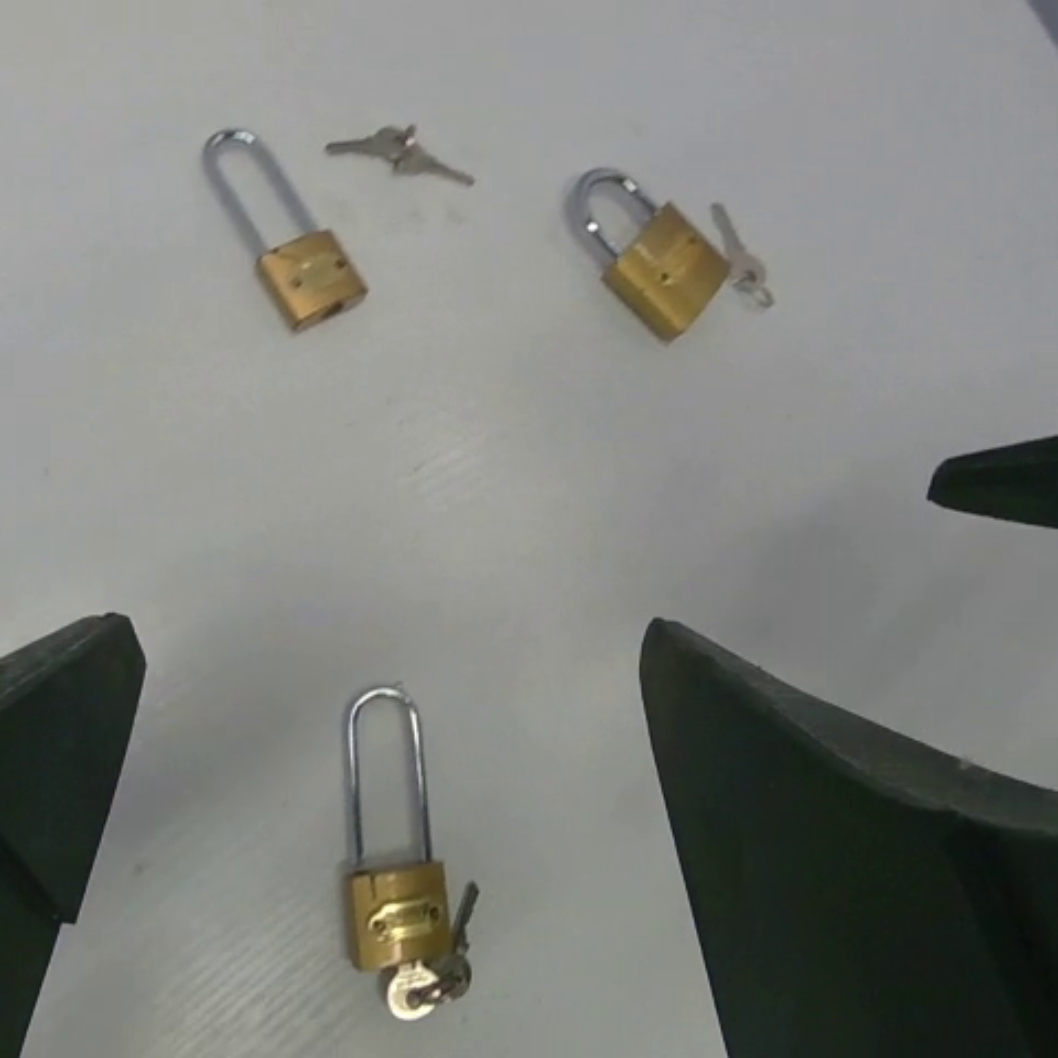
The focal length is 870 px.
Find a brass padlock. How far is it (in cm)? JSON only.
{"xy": [400, 924], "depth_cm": 24.7}
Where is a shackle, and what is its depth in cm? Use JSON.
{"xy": [395, 695], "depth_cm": 27.5}
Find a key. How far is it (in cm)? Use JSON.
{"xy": [748, 270], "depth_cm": 38.0}
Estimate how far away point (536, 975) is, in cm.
27.1
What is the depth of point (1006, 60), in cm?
50.7
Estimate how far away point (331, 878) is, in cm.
25.5
